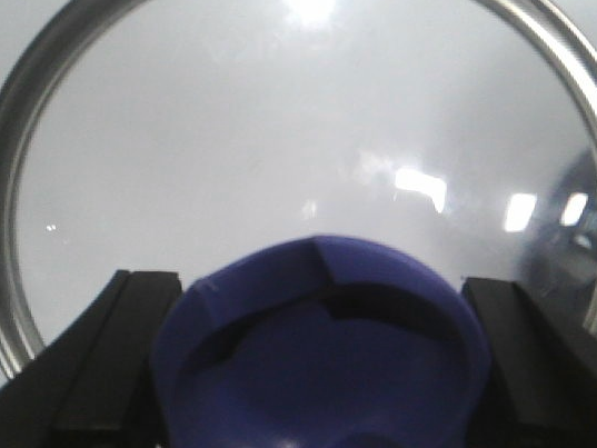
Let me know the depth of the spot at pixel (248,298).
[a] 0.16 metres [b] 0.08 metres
[b]
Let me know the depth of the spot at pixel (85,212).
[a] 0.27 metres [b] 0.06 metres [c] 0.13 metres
[a]
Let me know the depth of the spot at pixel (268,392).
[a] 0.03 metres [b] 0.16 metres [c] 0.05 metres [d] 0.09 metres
[d]
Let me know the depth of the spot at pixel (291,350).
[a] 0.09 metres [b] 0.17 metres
[a]
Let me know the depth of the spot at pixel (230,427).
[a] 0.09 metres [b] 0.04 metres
[a]
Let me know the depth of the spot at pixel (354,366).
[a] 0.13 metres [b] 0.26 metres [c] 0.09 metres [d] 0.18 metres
[c]
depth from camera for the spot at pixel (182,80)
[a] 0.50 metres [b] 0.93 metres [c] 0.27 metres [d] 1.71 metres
[c]
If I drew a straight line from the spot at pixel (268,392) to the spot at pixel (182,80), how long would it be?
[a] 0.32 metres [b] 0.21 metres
[b]
